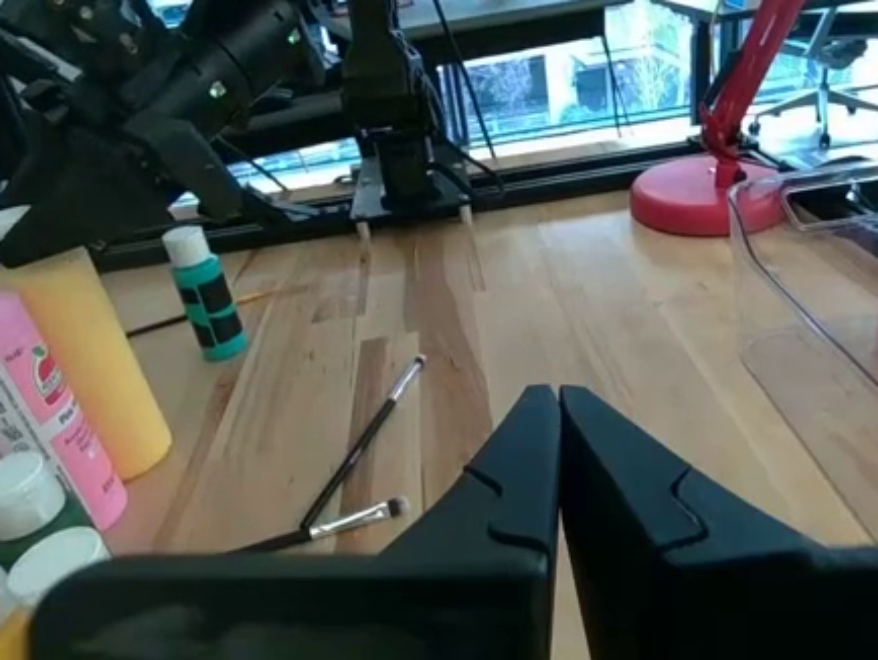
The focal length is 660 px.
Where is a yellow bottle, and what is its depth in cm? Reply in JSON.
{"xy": [59, 286], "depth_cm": 33.4}
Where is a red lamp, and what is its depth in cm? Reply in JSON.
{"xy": [680, 187], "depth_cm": 61.6}
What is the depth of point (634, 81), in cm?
342.5
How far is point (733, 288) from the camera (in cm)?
49.8
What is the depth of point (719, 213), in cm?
57.3
